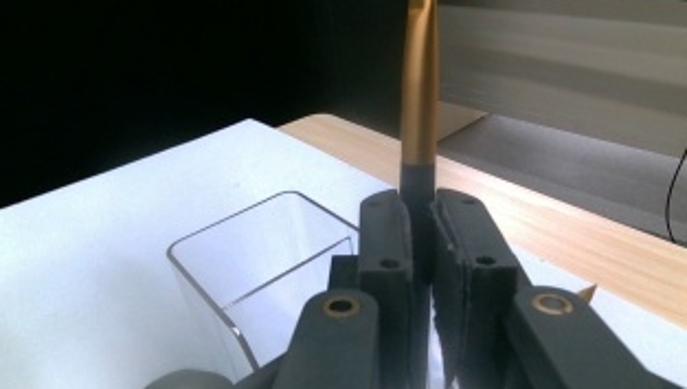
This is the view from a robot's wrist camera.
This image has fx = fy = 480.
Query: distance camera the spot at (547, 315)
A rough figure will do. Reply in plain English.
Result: Judging by eye, the spot at (547, 315) is 0.06 m from the camera.
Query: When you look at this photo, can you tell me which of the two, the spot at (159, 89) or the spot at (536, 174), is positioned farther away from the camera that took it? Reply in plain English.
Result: When the spot at (159, 89) and the spot at (536, 174) are compared by camera distance, the farther is the spot at (536, 174).
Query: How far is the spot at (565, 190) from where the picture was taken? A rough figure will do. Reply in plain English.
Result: Relative to the camera, the spot at (565, 190) sits at a depth of 1.58 m.
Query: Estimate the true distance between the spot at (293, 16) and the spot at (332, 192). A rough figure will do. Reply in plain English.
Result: Measured point to point, the spot at (293, 16) and the spot at (332, 192) are 0.73 m apart.
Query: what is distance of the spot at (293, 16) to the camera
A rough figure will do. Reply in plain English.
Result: Judging by eye, the spot at (293, 16) is 1.03 m from the camera.
